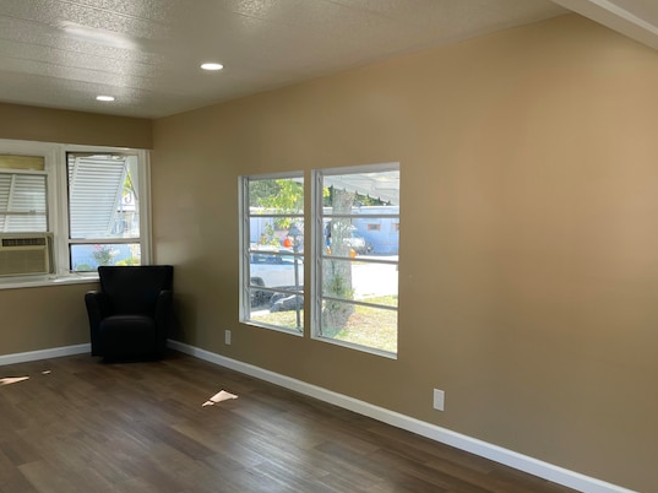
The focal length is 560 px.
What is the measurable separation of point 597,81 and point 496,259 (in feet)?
3.46

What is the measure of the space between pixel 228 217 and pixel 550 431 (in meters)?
3.35

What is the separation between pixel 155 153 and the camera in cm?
624

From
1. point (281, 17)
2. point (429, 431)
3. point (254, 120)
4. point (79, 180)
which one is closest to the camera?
point (281, 17)

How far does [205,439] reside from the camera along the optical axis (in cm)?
361

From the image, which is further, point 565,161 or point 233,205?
point 233,205

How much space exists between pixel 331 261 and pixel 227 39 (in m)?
1.83

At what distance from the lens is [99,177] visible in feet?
20.1

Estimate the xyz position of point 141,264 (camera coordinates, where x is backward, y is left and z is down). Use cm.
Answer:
(-645, 214, 20)

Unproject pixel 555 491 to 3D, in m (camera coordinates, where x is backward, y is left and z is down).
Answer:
(-2.90, -1.17, 1.27)

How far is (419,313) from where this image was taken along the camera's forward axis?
3645mm

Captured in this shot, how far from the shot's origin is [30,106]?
5418mm

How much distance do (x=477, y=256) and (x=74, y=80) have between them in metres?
3.28

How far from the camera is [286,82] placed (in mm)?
4432

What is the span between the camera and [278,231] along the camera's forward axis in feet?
16.1

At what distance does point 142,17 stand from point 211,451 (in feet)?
8.14

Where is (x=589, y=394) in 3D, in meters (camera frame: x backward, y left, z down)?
(-2.87, -1.34, 0.76)

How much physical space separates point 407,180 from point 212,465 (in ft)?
6.91

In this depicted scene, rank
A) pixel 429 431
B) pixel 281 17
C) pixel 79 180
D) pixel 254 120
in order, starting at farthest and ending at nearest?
pixel 79 180, pixel 254 120, pixel 429 431, pixel 281 17

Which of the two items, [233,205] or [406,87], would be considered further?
[233,205]

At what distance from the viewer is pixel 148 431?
3.75m

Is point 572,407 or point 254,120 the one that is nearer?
point 572,407

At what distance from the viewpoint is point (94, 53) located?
3570mm
